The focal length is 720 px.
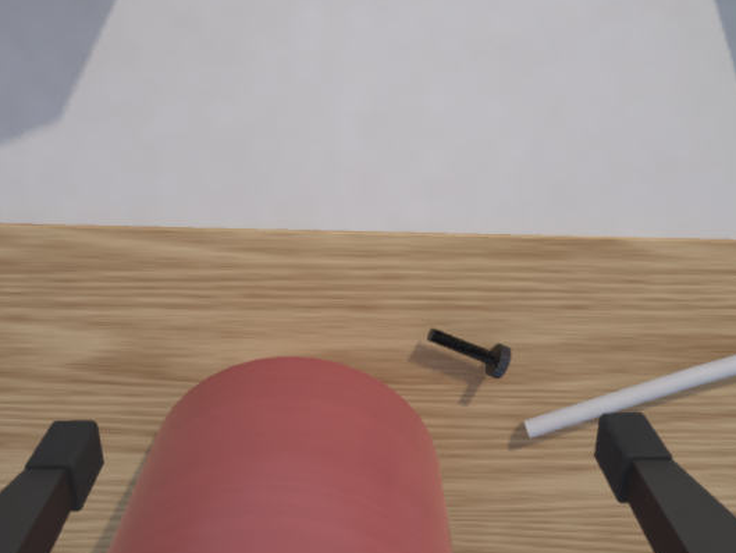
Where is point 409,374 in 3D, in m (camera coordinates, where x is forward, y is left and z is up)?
(0.212, -0.012, -0.028)

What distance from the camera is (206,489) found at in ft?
0.527

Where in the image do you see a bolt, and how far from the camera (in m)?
(470, 350), 0.202 m

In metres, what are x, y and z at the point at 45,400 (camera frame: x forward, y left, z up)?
(0.214, 0.096, -0.037)

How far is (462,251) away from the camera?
197 mm

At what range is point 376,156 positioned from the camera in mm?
189

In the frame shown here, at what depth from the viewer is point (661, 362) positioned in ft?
0.696

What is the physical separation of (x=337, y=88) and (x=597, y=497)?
0.495 ft

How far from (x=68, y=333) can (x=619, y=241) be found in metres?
0.156

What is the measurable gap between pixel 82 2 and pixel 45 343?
3.74 inches

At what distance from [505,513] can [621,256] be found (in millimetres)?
92

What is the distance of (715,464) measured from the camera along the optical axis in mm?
227

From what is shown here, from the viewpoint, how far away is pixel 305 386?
0.641 feet

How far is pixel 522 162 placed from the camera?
190 mm

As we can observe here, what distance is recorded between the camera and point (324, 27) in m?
0.175
